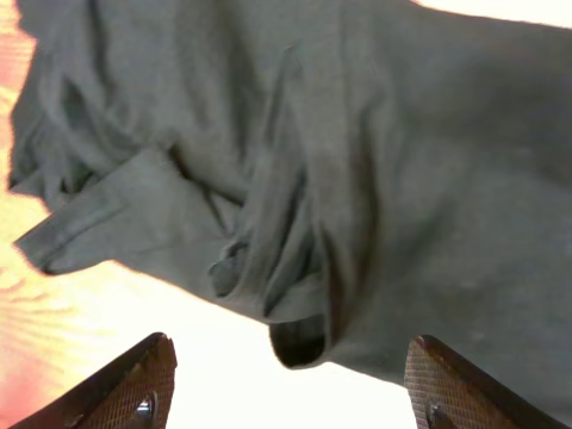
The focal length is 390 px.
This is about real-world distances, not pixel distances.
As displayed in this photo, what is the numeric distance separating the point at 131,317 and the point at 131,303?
0.039ft

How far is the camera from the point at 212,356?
27.1 cm

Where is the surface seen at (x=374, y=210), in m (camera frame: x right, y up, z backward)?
(0.040, 0.002, -0.172)

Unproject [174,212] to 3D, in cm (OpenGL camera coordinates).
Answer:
(-5.6, 0.1, -19.4)

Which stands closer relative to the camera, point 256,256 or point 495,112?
point 495,112

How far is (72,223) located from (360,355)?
0.163m

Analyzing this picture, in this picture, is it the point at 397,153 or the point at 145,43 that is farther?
the point at 145,43

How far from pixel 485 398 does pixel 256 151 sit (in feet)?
0.480

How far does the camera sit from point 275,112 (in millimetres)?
183

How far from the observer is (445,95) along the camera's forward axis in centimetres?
15.8

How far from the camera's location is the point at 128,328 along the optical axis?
0.987 feet

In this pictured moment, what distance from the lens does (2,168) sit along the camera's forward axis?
0.332 metres

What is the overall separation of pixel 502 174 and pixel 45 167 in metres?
0.285

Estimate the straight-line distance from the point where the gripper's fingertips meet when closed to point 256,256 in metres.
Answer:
0.089

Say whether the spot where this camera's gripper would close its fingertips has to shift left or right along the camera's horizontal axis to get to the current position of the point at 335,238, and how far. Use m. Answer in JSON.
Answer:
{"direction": "right", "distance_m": 0.020}

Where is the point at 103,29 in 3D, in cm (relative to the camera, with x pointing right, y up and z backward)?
(-10.9, 11.1, -23.0)

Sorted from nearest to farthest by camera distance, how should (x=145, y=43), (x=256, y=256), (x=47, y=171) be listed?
(x=256, y=256)
(x=145, y=43)
(x=47, y=171)

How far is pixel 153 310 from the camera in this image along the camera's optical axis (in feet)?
0.942

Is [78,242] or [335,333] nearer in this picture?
[335,333]

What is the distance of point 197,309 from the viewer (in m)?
0.269

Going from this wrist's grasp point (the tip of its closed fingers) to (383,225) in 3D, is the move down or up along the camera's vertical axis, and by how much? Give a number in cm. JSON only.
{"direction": "up", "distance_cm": 2.9}

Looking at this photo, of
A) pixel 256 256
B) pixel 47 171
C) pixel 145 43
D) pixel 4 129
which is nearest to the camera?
pixel 256 256

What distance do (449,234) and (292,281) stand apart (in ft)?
0.240

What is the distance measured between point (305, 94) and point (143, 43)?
0.375 feet

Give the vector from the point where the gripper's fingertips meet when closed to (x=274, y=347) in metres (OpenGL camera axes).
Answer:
(-0.006, -0.030, -0.092)

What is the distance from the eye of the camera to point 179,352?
283 mm

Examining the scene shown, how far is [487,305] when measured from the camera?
16.5cm
